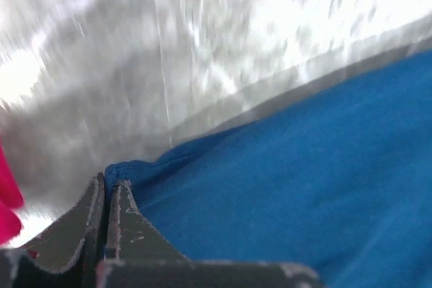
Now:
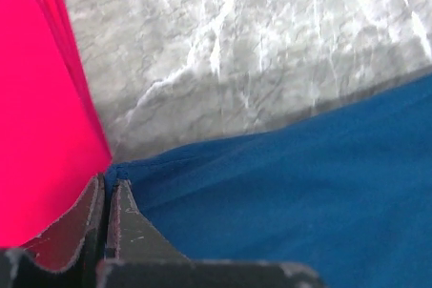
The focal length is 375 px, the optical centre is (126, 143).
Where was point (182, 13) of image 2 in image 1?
out of view
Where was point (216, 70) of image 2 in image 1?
out of view
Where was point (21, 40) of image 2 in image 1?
out of view
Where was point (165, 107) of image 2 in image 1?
[76, 48]
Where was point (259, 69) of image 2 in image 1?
out of view
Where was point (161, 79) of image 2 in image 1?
[67, 4]
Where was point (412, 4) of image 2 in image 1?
out of view
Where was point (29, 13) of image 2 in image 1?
out of view
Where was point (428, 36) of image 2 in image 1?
out of view
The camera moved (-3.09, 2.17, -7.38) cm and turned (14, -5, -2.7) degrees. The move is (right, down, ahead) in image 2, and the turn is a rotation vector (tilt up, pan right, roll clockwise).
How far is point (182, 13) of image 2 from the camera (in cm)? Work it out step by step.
Match in image 1: out of view, so can't triangulate
Depth ≈ 23.8 cm
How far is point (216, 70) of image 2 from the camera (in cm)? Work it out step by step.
Match in image 1: out of view, so can't triangulate
Depth ≈ 23.9 cm
